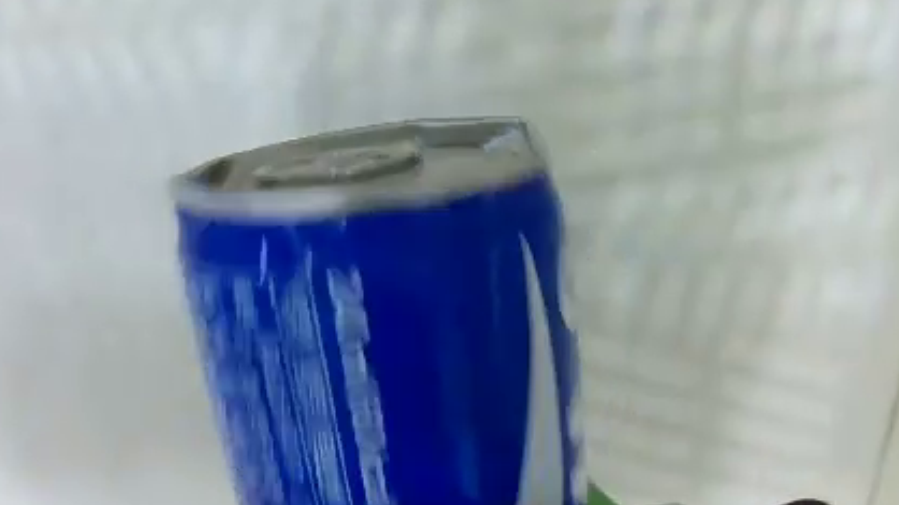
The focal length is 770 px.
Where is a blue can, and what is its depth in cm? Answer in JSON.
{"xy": [373, 269], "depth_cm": 7.6}
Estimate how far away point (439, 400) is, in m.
0.080
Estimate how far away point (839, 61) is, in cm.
15.6
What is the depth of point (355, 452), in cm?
8.2
